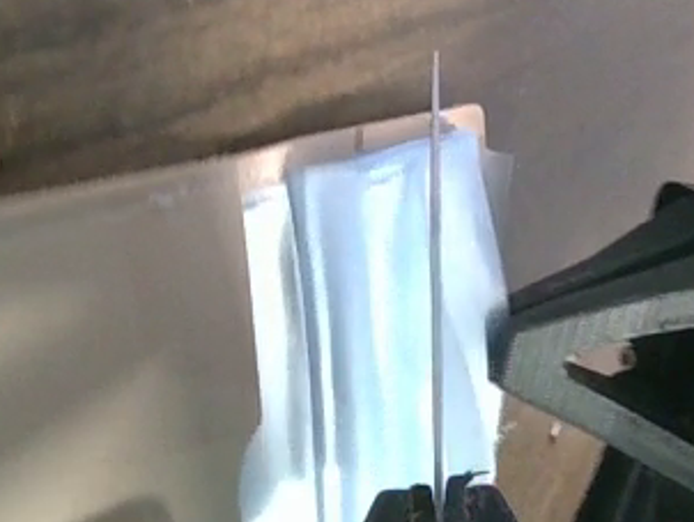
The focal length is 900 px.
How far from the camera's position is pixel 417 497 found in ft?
0.292

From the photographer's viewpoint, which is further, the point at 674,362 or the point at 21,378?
the point at 674,362

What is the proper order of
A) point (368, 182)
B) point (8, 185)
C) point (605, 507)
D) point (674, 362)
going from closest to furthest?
point (8, 185)
point (368, 182)
point (674, 362)
point (605, 507)

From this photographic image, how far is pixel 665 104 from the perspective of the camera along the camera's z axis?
1.545 feet

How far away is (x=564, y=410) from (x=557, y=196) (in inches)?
4.92

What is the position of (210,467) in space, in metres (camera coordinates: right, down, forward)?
(-0.019, 0.030, 0.135)

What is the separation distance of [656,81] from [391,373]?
33.3 centimetres

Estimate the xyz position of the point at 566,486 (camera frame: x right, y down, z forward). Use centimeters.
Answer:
(8.2, 8.4, 33.3)

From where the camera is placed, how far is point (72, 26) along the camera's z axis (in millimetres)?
114

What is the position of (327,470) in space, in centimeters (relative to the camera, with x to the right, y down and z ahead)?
(-0.3, 3.6, 16.0)

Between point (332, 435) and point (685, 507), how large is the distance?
1.119ft

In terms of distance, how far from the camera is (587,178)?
1.102 feet

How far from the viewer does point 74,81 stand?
0.115 m

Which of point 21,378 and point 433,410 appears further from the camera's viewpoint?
point 433,410

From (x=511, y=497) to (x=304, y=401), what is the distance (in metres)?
0.143

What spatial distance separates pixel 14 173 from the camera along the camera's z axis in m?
0.108

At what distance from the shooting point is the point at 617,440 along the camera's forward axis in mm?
197

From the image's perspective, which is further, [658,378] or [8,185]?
[658,378]

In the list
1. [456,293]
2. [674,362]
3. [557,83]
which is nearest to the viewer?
[456,293]

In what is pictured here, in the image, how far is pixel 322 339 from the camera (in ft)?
0.511

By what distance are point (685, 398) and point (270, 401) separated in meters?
0.121

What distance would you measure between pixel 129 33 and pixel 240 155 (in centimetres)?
2.8

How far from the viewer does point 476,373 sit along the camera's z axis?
7.76 inches
